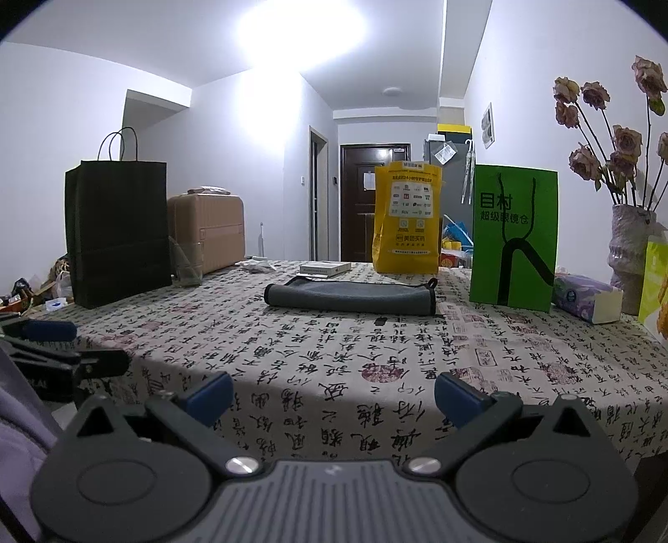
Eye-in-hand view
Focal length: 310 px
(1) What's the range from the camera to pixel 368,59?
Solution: 2.671 metres
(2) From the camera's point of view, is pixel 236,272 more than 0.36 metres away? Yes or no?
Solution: yes
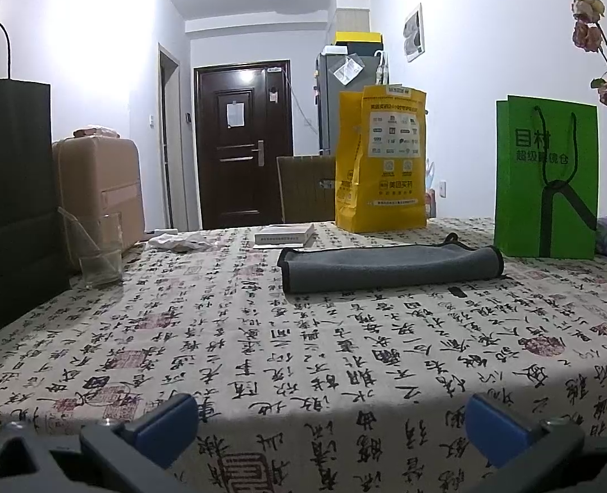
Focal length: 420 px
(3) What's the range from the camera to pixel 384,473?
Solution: 0.266 metres
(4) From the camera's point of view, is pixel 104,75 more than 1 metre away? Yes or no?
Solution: yes
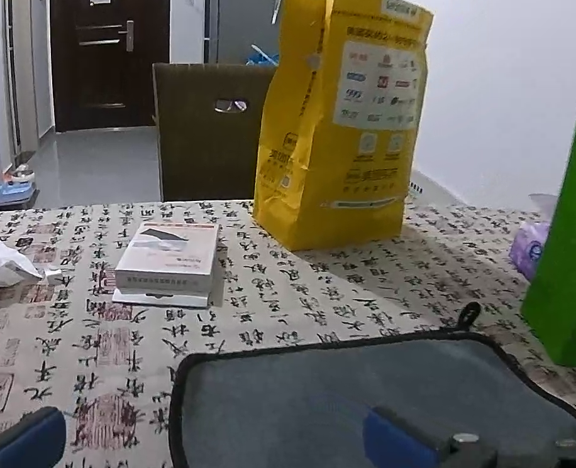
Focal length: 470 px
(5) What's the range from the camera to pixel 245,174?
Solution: 1.227 metres
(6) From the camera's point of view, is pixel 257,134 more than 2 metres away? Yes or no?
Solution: no
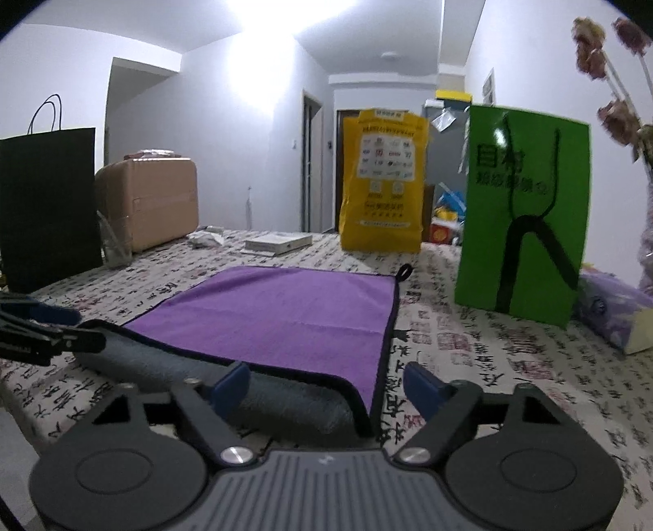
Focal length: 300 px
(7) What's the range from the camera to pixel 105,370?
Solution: 0.206 metres
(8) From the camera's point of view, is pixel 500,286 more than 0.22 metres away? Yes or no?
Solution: yes
